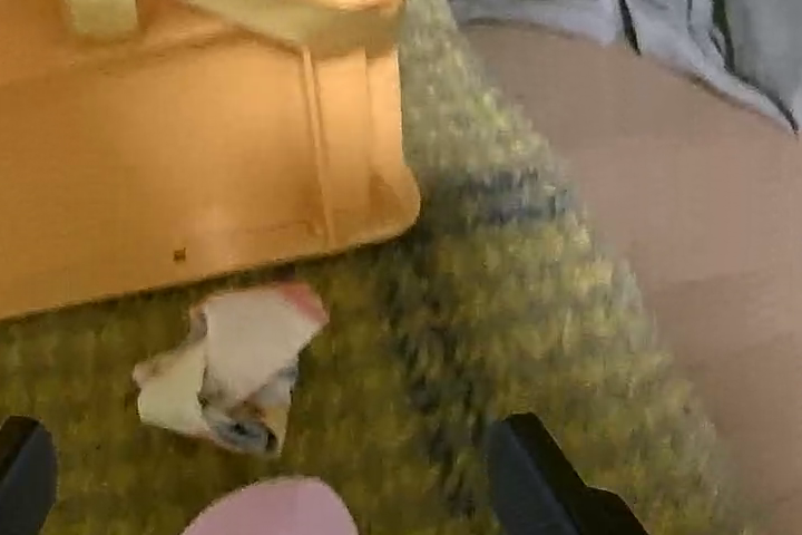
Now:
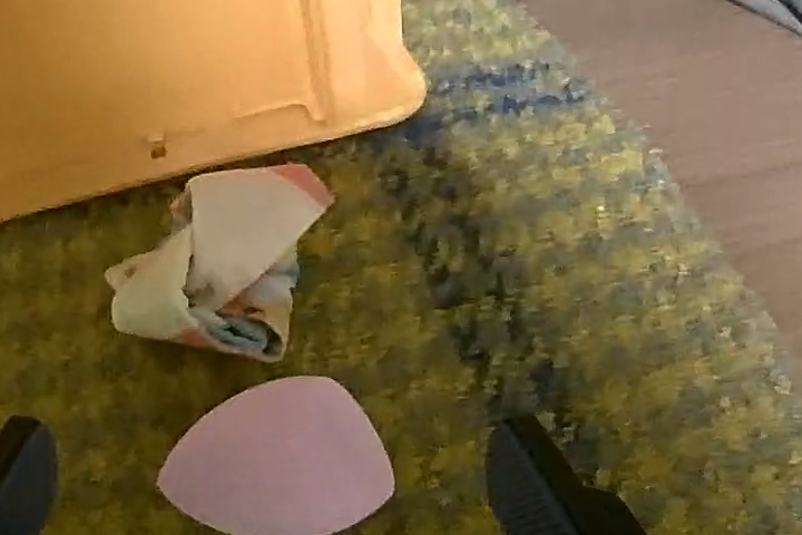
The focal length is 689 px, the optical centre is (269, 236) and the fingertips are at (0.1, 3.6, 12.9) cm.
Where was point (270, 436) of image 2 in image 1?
[266, 521]
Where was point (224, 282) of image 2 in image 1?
[233, 388]
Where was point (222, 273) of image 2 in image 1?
[231, 381]
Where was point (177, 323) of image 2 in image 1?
[192, 425]
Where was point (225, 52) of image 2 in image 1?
[239, 176]
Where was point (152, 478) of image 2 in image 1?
out of view
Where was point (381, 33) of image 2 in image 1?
[381, 159]
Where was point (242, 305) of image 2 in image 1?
[248, 407]
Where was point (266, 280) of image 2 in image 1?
[271, 383]
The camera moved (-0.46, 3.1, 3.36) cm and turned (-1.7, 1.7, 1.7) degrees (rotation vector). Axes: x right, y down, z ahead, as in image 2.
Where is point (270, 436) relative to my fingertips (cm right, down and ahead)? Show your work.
Same point in image 1: (266, 521)
Lens distortion: too large to triangulate
Depth by eye ≈ 14.2 cm
Right of the camera = (x - centre x) × depth / focal length = (270 - 269) × 14.2 / 689 = 0.0 cm
Down from the camera = (y - centre y) × depth / focal length = (436 - 236) × 14.2 / 689 = 4.1 cm
Offset = (right, down, depth) - fingertips = (0.0, 4.1, 14.2) - (0.1, 3.6, 12.9) = (-0.1, 0.5, 1.3) cm
If I closed now, would that point be between the fingertips? maybe
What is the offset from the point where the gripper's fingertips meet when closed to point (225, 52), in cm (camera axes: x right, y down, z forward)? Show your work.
Same point in image 1: (239, 176)
Lens distortion: small
Without the rotation = (239, 176) rotated by (1.7, -1.7, -1.7) degrees = (216, 156)
Disparity in y = 156 - 52 = 104 px
Pixels from centre = 156 - 236 = -80 px
Depth = (focal length × move down - pixels from centre × move ahead) / disparity = (689 × 3.1 - (-80) × 3.36) / 104 = (2135.9 - (-268.8)) / 104 = 2404.7 / 104 = 23.1 cm
Right of the camera = (x - centre x) × depth / focal length = (225 - 269) × 23.1 / 689 = -1.5 cm
Down from the camera = (y - centre y) × depth / focal length = (52 - 236) × 23.1 / 689 = -6.2 cm
Offset = (right, down, depth) - fingertips = (-1.5, -6.2, 23.1) - (0.1, 3.6, 12.9) = (-1.6, -9.8, 10.2) cm
If I closed now, would that point be between the fingertips? no
